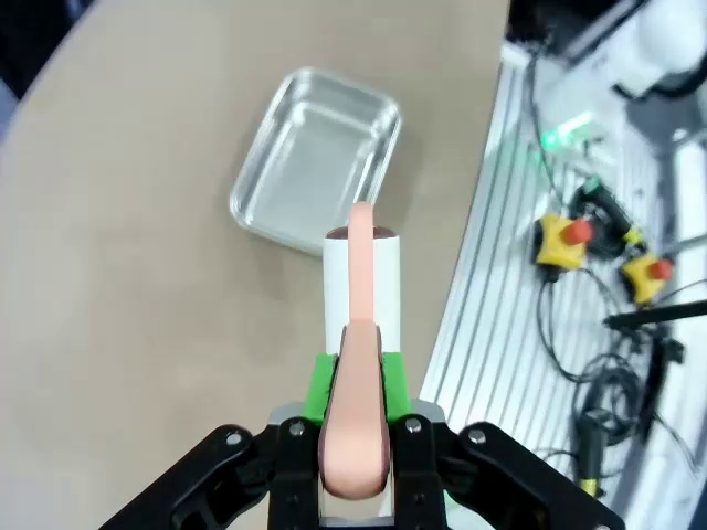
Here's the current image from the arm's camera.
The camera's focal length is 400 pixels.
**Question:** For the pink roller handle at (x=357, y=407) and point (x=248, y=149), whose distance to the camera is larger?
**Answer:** point (x=248, y=149)

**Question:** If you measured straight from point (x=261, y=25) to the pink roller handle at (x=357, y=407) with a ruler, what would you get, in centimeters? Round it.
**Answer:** approx. 50 centimeters

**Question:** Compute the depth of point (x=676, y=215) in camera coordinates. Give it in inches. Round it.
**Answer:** approx. 28 inches

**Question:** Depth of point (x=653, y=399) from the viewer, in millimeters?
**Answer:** approx. 606 millimeters

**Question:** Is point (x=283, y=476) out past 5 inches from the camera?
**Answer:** no

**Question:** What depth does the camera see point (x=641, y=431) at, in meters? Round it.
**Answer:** approx. 0.59 meters

